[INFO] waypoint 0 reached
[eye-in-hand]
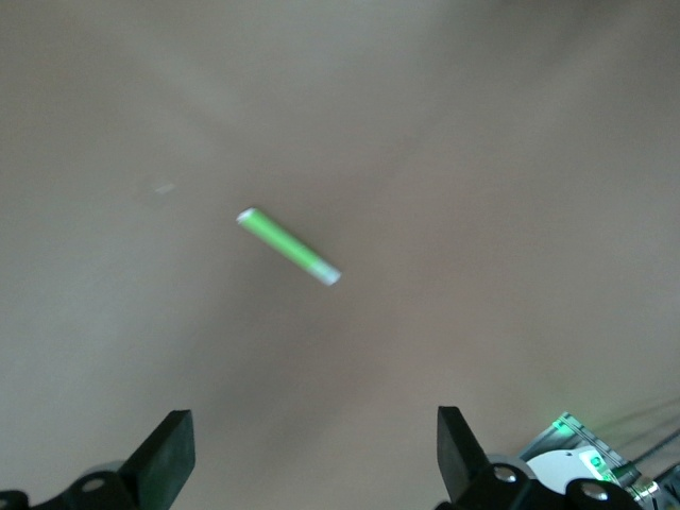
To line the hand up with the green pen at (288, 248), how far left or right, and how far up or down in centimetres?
Left: 5.4 centimeters, up: 4.8 centimeters
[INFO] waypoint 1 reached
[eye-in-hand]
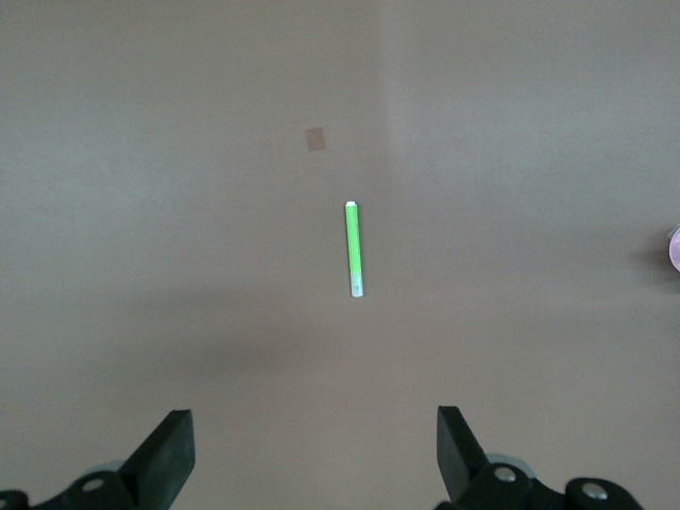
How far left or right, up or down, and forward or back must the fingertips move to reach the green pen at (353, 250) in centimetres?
Right: 2.3 centimeters, up: 3.9 centimeters, forward: 41.4 centimeters
